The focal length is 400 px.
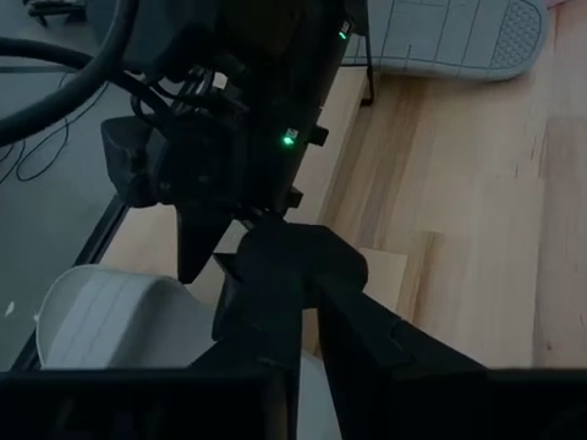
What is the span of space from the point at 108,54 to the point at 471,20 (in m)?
0.368

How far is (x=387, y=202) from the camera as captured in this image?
37.5 cm

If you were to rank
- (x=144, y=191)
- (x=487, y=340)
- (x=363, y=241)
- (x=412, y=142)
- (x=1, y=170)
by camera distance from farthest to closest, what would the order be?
(x=1, y=170)
(x=412, y=142)
(x=363, y=241)
(x=487, y=340)
(x=144, y=191)

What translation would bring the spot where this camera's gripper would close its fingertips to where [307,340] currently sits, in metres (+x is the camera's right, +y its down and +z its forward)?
(0.007, 0.077, 0.210)

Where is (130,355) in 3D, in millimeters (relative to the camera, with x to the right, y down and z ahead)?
(-109, 90, 256)

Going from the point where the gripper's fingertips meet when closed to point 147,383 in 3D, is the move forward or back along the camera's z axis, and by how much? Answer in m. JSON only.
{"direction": "back", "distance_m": 0.076}

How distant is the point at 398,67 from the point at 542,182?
17.9 cm

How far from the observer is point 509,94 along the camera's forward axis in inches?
15.78

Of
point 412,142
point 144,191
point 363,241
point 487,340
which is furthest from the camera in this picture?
point 412,142

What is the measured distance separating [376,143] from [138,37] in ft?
0.963

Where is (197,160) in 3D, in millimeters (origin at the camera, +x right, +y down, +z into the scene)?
(-47, -29, 193)

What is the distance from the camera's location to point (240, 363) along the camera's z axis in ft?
0.194

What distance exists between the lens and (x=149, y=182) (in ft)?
0.621

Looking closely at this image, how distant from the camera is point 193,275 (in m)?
0.294

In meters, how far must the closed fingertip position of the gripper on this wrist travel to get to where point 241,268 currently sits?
0.099

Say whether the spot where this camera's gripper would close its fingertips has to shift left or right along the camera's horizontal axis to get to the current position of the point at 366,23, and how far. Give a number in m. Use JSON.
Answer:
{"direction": "right", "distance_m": 0.040}

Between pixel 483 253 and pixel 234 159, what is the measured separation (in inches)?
8.91

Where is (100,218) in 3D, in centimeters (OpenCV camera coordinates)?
(-82.0, -0.8, 163.9)

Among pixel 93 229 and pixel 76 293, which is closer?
pixel 76 293

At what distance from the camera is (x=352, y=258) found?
7.92 inches

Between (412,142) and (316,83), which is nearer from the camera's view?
(316,83)

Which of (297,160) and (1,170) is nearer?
(297,160)

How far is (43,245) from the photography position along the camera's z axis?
1.626 meters

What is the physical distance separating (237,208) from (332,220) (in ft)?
0.538

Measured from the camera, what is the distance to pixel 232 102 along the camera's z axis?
206mm

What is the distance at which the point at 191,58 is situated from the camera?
171 millimetres

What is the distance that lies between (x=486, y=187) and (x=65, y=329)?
0.357m
